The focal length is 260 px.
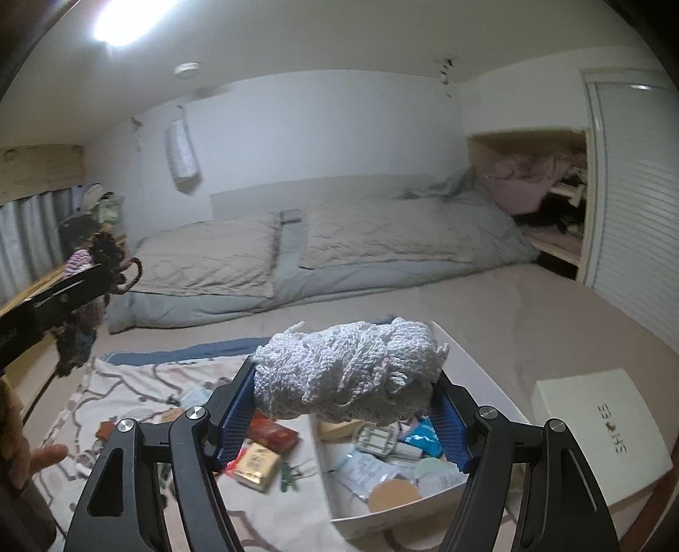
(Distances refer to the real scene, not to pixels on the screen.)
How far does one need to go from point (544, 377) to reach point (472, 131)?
4.247 feet

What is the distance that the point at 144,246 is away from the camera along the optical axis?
2.960 feet

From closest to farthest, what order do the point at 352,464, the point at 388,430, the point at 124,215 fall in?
the point at 352,464
the point at 388,430
the point at 124,215

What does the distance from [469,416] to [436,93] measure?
5.167 ft

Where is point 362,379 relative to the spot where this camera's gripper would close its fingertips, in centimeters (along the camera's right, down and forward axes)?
(0.6, -0.7, -4.3)

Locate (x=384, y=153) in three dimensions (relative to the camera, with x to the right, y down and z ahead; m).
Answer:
(0.215, -0.693, 1.173)

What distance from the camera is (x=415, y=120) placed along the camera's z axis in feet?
3.67

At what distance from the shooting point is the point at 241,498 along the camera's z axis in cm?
28.3

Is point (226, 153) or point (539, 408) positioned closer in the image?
point (539, 408)

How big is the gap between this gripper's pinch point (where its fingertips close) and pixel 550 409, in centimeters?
43.9

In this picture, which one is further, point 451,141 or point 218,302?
point 451,141

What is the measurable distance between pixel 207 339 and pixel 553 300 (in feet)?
3.73

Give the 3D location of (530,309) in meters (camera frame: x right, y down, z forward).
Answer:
(0.592, 0.053, 0.667)

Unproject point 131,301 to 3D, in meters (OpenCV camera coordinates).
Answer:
(-0.778, 0.034, 0.743)

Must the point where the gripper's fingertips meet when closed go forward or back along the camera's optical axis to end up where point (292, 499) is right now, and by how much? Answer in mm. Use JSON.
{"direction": "forward", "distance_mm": 161}

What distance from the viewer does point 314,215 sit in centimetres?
103.9

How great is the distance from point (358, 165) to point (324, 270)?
618 mm

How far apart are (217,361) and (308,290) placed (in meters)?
0.42

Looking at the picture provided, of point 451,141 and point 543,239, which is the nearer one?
point 543,239

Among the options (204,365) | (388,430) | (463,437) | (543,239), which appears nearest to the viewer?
(463,437)

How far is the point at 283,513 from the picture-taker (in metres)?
0.27

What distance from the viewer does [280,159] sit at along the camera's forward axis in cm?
109.3

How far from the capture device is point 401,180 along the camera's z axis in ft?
4.06

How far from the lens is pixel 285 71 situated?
35.52 inches

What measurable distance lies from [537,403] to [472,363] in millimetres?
196

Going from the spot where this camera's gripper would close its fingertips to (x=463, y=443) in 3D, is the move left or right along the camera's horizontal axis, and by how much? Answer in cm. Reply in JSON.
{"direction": "right", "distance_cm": 3.5}

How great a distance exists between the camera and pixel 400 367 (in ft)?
0.29
